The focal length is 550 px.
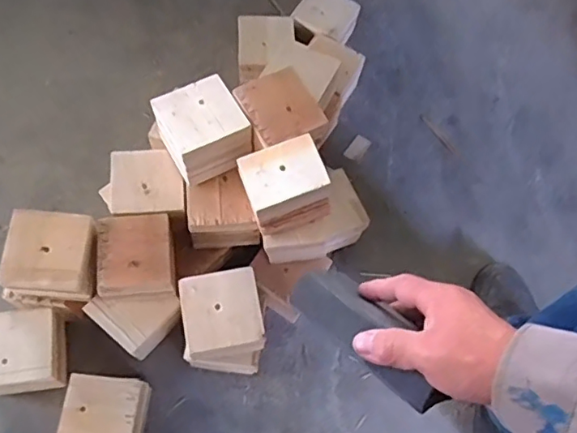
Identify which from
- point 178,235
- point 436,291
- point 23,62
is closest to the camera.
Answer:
point 436,291

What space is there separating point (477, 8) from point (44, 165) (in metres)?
0.821

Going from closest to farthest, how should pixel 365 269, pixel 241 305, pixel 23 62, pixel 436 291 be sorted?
1. pixel 436 291
2. pixel 241 305
3. pixel 365 269
4. pixel 23 62

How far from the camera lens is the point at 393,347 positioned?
40.3cm

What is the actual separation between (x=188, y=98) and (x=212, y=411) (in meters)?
0.415

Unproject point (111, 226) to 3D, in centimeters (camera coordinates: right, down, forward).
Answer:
(-22.0, 1.3, 68.7)

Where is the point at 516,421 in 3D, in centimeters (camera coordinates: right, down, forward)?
(15.2, 13.7, 37.0)

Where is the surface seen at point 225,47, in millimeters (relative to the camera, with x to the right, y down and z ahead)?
(-111, -297, 973)

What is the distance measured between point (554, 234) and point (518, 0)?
0.450m

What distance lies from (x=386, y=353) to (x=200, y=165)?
35.7cm

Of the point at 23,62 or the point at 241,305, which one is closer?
the point at 241,305

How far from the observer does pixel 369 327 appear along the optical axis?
17.29 inches

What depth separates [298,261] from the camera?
0.753 m

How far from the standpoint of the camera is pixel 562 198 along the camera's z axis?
0.914 meters

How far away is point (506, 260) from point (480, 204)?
3.85 inches

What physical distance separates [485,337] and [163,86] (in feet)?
2.421

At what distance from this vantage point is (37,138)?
2.939 feet

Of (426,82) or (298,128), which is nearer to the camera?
(298,128)

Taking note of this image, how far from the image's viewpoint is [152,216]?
27.33 inches

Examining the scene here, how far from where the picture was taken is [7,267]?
634 millimetres

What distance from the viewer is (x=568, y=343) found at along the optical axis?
1.212ft

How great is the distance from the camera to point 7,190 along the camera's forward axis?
865 millimetres
